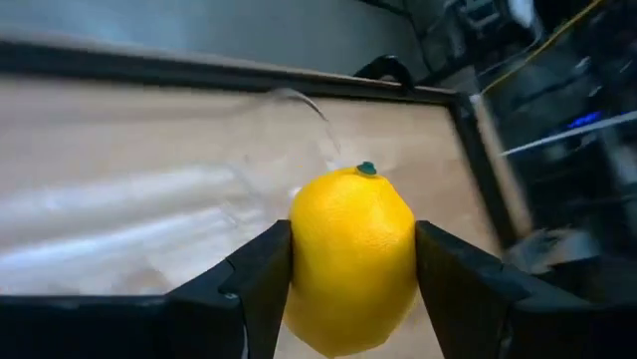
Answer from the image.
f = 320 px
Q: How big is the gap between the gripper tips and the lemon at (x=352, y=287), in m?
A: 0.021
